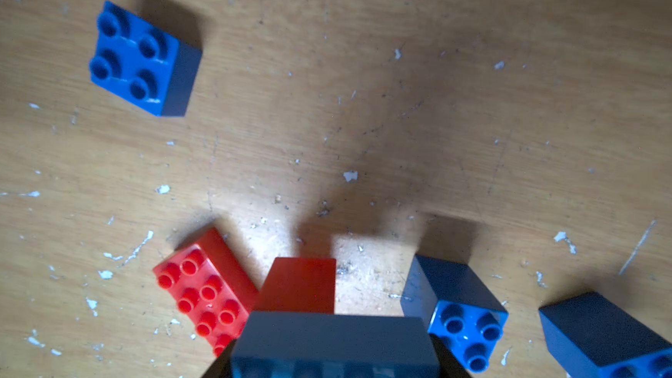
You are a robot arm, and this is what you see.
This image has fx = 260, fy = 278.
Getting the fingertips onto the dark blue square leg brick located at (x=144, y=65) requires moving 7.6 cm left, 8.8 cm up and 5.7 cm forward.
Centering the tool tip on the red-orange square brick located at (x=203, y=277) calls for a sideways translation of 6.5 cm left.
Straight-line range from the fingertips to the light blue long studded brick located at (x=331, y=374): 2.7 cm.
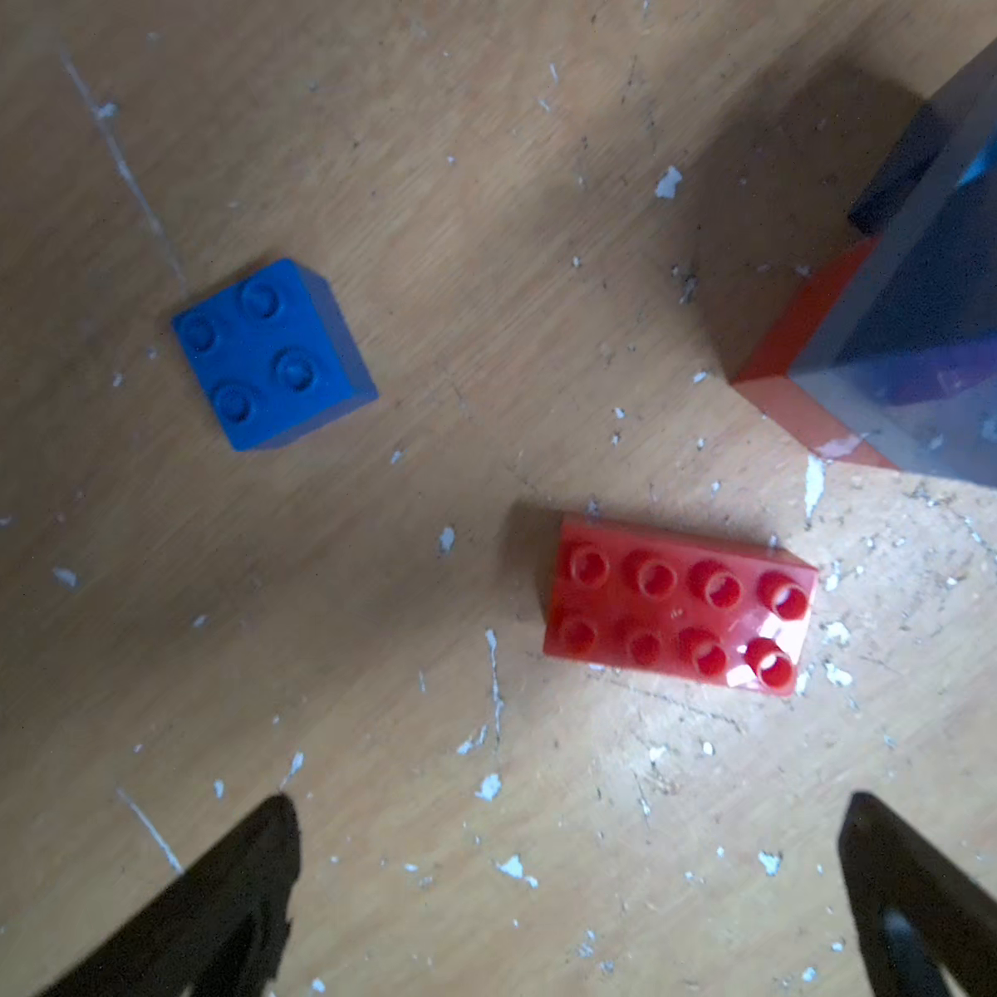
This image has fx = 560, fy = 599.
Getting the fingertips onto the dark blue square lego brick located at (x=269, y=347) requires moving 6.3 cm left, 6.0 cm up and 6.6 cm forward.
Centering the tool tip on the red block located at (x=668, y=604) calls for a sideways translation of 2.9 cm right.
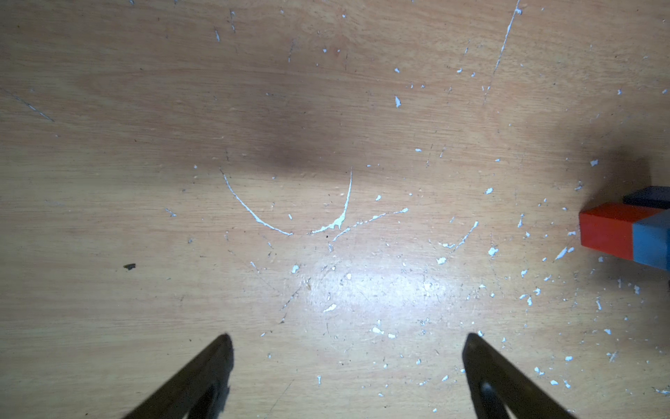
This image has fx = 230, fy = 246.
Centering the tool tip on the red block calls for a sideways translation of 23.6 cm right.
